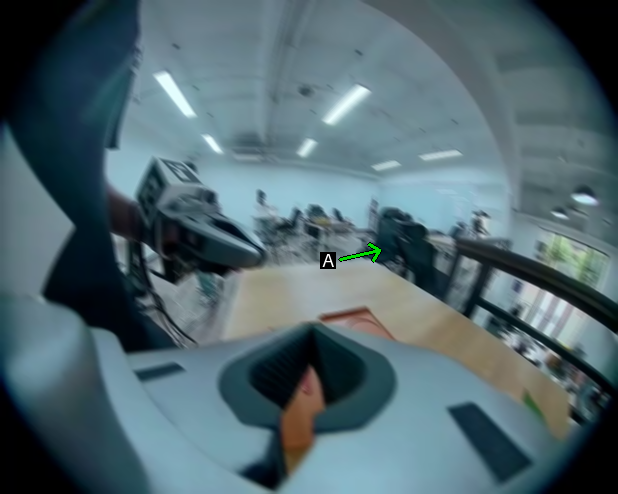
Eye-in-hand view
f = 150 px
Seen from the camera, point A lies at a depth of 234 centimetres.
